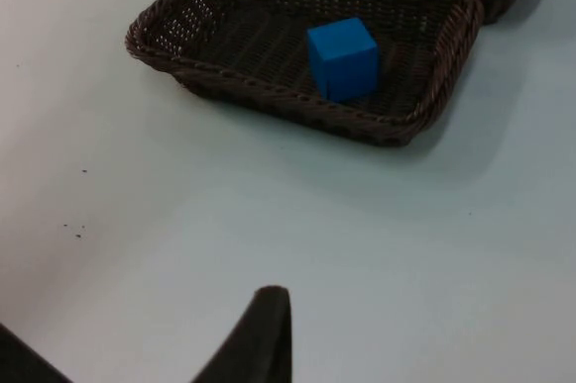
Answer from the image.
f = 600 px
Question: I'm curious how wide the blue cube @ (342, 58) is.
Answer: 6.4 centimeters

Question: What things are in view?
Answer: A dark woven basket with a blue block in it sits on a pale surface, with dark gripper fingers at the bottom edge and part of another dark object at the top.

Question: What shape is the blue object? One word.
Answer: Cube

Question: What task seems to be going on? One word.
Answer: Sorting

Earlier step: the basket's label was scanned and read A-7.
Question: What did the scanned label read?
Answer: The scanned label read A-7.

